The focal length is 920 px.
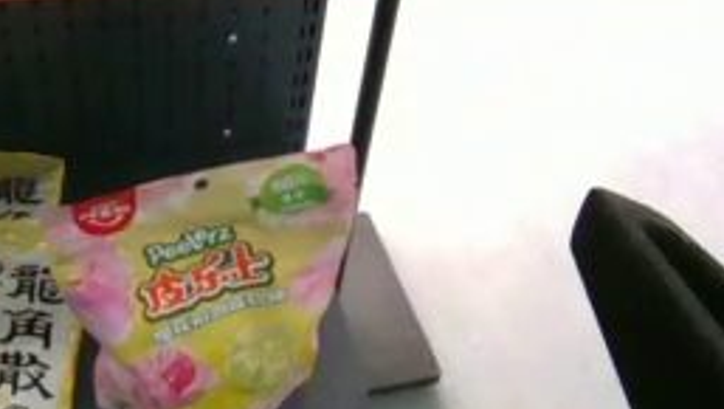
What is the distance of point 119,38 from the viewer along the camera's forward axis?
0.708 metres

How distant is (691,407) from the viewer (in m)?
0.108

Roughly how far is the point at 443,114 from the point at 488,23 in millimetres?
237

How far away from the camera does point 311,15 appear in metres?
0.749

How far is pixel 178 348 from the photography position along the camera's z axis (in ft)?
1.791

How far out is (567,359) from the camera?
52.76 inches

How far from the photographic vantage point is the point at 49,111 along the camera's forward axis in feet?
2.410

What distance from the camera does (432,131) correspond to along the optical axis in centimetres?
157.5

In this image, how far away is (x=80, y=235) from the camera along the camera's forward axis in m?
0.483

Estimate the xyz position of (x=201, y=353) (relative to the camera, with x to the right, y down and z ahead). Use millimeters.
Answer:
(-97, 92, 557)

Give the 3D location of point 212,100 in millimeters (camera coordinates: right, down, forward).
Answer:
(-125, -86, 776)

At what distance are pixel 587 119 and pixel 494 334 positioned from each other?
0.469 metres

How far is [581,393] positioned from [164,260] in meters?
0.911

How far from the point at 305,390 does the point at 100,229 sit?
22.3cm

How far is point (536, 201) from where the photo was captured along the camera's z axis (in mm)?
1517

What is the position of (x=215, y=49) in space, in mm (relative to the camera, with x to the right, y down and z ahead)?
(-117, -123, 744)

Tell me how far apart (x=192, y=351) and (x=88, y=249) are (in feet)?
0.332
